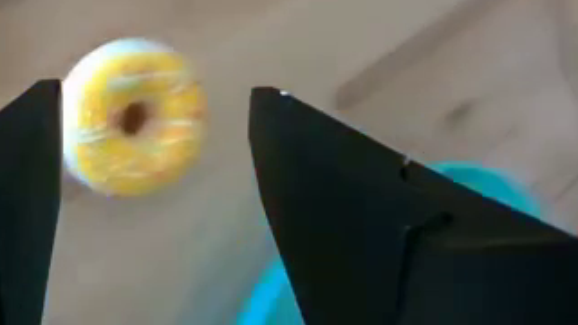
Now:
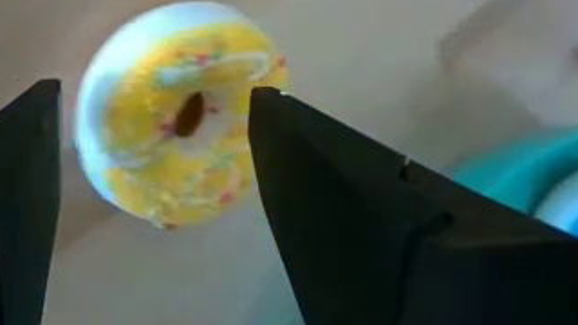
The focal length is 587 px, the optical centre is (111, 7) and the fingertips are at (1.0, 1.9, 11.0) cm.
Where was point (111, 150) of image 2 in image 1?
[76, 130]
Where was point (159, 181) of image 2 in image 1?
[109, 156]
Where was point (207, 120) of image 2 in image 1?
[147, 124]
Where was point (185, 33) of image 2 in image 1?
[128, 55]
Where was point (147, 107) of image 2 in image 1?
[100, 102]
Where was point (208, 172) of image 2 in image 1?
[144, 150]
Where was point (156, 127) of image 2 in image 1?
[107, 115]
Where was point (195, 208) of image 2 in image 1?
[134, 180]
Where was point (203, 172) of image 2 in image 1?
[140, 150]
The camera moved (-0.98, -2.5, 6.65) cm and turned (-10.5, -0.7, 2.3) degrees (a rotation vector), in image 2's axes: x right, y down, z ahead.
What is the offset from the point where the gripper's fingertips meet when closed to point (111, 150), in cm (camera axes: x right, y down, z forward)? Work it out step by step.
Same point in image 1: (76, 130)
Lens distortion: small
Corrected for the turn = (76, 130) rotated by (10.5, 0.7, -2.3) degrees = (87, 22)
Shift in y = 22 - 150 = -128 px
Pixels from centre = 22 - 7 = 15 px
Depth = (focal length * move down - pixels from centre * move ahead) / shift = (587 * (-2.5) - 15 * 6.65) / (-128) = (-1467.5 - 99.75) / (-128) = -1567.25 / (-128) = 12.2 cm
Right of the camera = (x - centre x) * depth / focal length = (111 - 111) * 12.2 / 587 = 0.0 cm
Down from the camera = (y - centre y) * depth / focal length = (150 - 7) * 12.2 / 587 = 3.0 cm
Offset = (right, down, depth) - fingertips = (0.0, 3.0, 12.2) - (1.0, 1.9, 11.0) = (-1.0, 1.1, 1.2) cm
If I closed now, would that point be between the fingertips? maybe
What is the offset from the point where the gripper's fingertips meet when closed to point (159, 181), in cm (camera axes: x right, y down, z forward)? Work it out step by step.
Same point in image 1: (109, 156)
Lens distortion: small
Corrected for the turn = (109, 156) rotated by (10.5, 0.7, -2.3) degrees = (120, 45)
Shift in y = 45 - 181 = -136 px
Pixels from centre = 45 - 7 = 38 px
Depth = (focal length * move down - pixels from centre * move ahead) / shift = (587 * (-2.5) - 38 * 6.65) / (-136) = (-1467.5 - 252.7) / (-136) = -1720.2 / (-136) = 12.6 cm
Right of the camera = (x - centre x) * depth / focal length = (159 - 111) * 12.6 / 587 = 1.0 cm
Down from the camera = (y - centre y) * depth / focal length = (181 - 7) * 12.6 / 587 = 3.7 cm
Offset = (right, down, depth) - fingertips = (1.0, 3.7, 12.6) - (1.0, 1.9, 11.0) = (0.0, 1.8, 1.6) cm
If I closed now, would that point be between the fingertips? no
